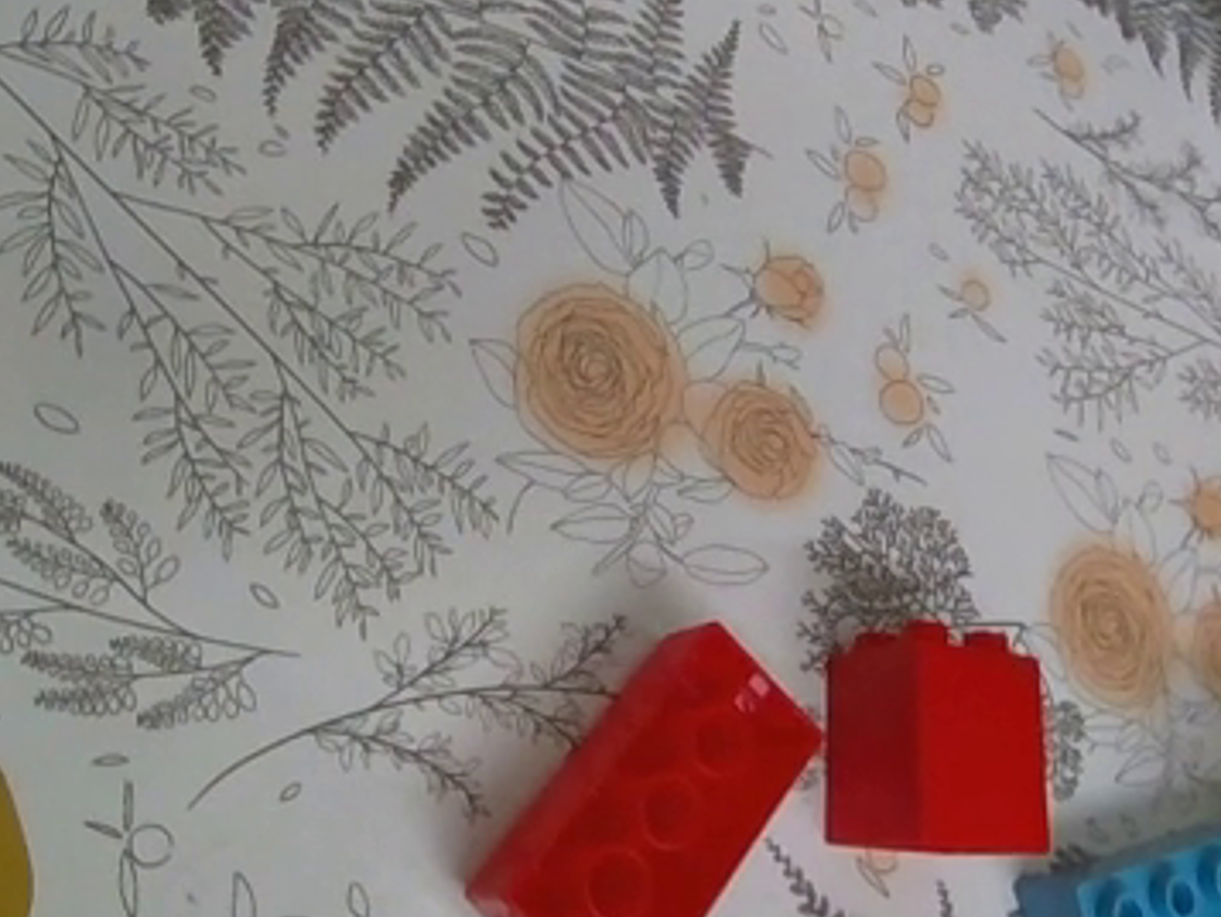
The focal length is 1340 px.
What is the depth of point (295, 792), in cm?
22.9
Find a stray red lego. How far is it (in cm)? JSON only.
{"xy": [938, 733], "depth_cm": 25.7}
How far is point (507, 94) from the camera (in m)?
0.30
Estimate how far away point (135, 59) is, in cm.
25.9
